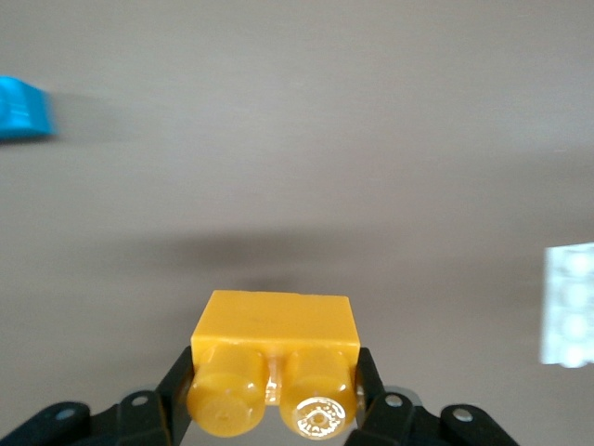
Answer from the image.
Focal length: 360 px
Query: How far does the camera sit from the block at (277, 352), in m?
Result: 0.130 meters.
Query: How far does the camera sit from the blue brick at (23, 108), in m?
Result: 0.226 meters.
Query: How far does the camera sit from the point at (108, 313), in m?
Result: 0.287 meters.
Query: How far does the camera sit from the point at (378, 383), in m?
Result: 0.125 meters.
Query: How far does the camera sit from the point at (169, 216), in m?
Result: 0.286 meters.
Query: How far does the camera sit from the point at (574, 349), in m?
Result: 0.387 meters.
